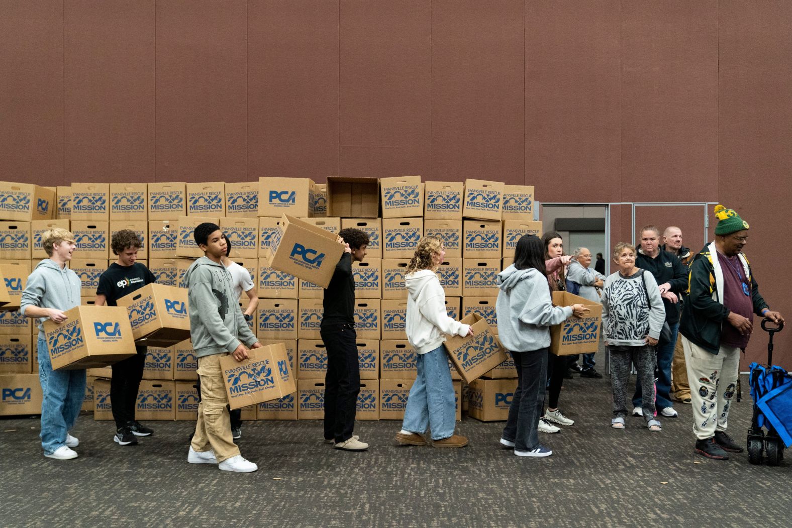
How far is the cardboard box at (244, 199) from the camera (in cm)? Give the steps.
Edges: (242, 182), (242, 217)
True span ≈ 31.4 cm
Span in pixels = 217 - 182 = 35 px
Focal length ≈ 670 px
Distance = focal length × true span / span in pixels = 670 × 31.4 / 35 = 601.1 cm
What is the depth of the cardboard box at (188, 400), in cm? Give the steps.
Edges: (187, 381), (187, 420)
True span ≈ 34.1 cm
Span in pixels = 420 - 381 = 39 px
Distance = focal length × true span / span in pixels = 670 × 34.1 / 39 = 585.8 cm
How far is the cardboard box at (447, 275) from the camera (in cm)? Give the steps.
Edges: (449, 258), (449, 296)
True span ≈ 32.9 cm
Span in pixels = 296 - 258 = 38 px
Distance = focal length × true span / span in pixels = 670 × 32.9 / 38 = 580.1 cm
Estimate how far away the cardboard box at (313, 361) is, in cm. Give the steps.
Edges: (311, 339), (311, 379)
True span ≈ 33.8 cm
Span in pixels = 379 - 339 = 40 px
Distance = focal length × true span / span in pixels = 670 × 33.8 / 40 = 566.1 cm
